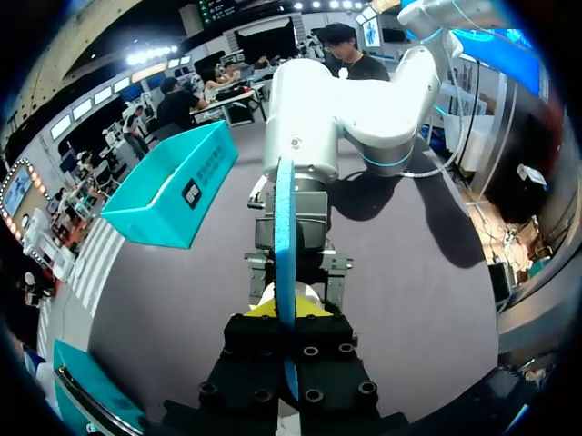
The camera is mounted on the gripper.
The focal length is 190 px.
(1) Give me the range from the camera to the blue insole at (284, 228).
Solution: Around 8.0 centimetres
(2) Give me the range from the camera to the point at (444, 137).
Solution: Around 152.8 centimetres
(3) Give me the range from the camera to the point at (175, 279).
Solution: Around 34.3 centimetres
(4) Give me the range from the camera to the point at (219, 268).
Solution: Around 34.5 centimetres
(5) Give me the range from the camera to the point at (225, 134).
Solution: Around 51.3 centimetres
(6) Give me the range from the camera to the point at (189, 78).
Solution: Around 389.7 centimetres
